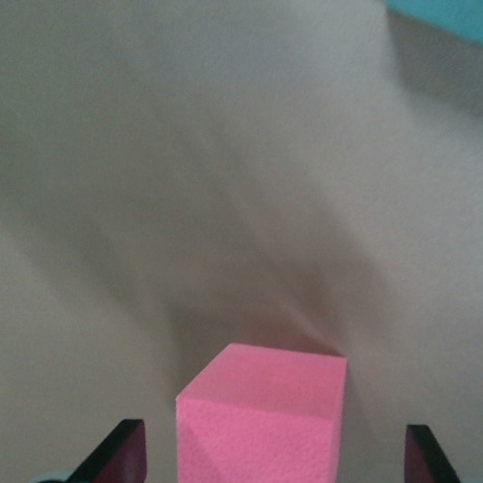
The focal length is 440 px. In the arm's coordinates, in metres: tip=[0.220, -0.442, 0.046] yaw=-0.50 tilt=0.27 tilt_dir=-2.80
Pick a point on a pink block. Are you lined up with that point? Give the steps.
Pink block: at (258, 417)
Going straight down, the gripper lands at: (276, 446)
Offset right in the image ≈ -0.002 m
Offset up in the image ≈ 0.022 m
Image right, in the arm's axes = (cos(yaw), sin(yaw)) = (cos(-0.50), sin(-0.50)) = (0.878, -0.479)
Image up, in the arm's axes = (-sin(yaw), cos(yaw)) = (0.479, 0.878)
Move = offset right × image right + offset up × image up = -0.002 × (0.878, -0.479) + 0.022 × (0.479, 0.878) = (0.009, 0.020) m
Goal = tip + move = (0.220, -0.442) + (0.009, 0.020) = (0.229, -0.422) m
Length of the move = √(0.009² + 0.020²) = 0.022 m
Lined up (within 0.02 m)? 0.022 ≥ 0.02, so no
